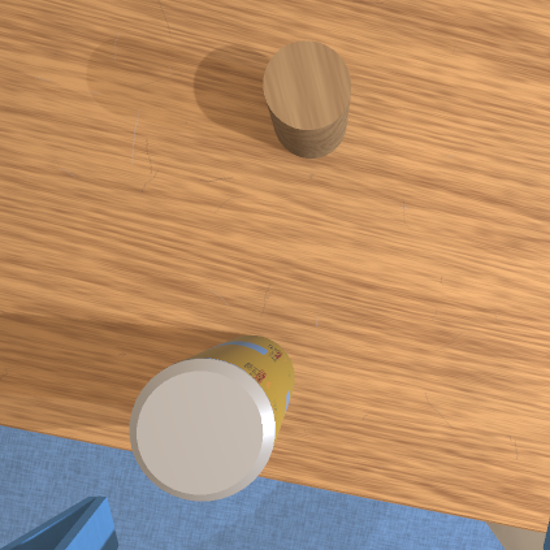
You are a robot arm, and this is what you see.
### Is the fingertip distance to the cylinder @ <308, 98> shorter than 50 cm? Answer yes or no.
Yes

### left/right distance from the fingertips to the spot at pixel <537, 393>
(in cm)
12.4 cm right

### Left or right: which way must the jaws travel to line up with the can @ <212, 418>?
Left

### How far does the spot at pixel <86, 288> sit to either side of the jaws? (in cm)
15.6 cm left

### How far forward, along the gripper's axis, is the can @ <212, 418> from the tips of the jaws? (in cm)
8.4 cm

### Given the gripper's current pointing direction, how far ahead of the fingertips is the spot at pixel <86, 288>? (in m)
0.222 m

